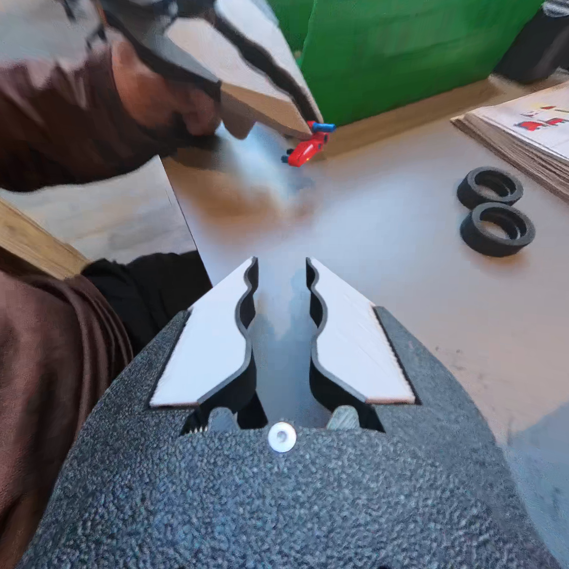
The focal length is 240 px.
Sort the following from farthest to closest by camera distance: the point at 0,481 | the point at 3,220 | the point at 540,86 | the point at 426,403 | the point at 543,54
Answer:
the point at 3,220, the point at 540,86, the point at 543,54, the point at 0,481, the point at 426,403

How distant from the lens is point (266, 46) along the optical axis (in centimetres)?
15.5

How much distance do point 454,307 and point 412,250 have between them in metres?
0.049

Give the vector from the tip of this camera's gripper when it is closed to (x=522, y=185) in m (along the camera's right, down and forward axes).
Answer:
(0.209, -0.073, 0.057)

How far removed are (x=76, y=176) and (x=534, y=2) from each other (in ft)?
1.591

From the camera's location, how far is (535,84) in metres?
0.292

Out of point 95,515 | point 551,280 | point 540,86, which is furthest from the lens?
point 540,86

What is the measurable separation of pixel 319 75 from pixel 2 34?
4.326 metres

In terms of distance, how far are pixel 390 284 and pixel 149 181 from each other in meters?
1.464

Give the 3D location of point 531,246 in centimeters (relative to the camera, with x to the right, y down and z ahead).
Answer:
(18.5, -2.9, 17.9)

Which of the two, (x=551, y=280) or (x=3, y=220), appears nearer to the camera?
(x=551, y=280)

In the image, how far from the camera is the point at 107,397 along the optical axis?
0.063m

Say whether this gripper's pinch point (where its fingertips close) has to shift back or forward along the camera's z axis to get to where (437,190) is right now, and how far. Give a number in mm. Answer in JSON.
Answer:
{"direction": "forward", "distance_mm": 57}

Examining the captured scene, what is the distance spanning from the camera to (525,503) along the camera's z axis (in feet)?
0.361

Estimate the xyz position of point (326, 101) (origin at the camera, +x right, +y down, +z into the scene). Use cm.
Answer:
(3.9, -17.2, 22.4)

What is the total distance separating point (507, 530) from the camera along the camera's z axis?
0.043 m

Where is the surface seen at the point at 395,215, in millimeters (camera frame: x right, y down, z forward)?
(92, -58, 198)

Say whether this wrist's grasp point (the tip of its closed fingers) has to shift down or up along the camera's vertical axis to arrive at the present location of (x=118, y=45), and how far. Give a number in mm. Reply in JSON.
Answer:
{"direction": "up", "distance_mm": 162}

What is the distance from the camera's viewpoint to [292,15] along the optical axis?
0.310 meters

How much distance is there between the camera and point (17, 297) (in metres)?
0.130

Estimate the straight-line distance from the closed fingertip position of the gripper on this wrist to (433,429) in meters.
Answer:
0.113

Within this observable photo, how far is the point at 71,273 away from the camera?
0.627 metres

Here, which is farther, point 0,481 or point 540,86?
point 540,86

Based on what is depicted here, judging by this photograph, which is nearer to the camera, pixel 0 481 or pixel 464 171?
pixel 0 481

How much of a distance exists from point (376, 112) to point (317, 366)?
11.90 inches

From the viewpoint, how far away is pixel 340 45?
0.188 m

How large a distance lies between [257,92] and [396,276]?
0.499 ft
